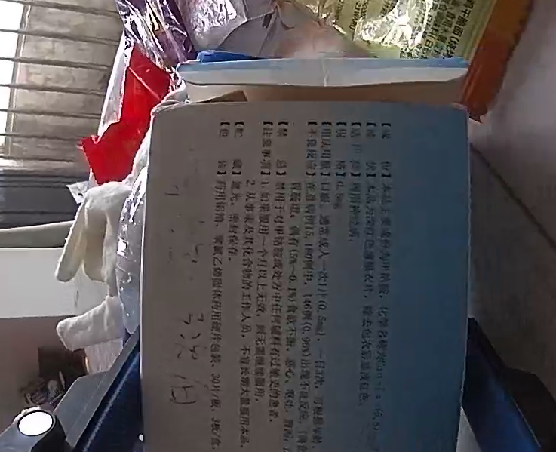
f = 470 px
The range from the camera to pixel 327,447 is 8.7 cm.
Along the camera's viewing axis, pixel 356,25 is 13.2 cm out.
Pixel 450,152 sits 8.8 cm from the camera.
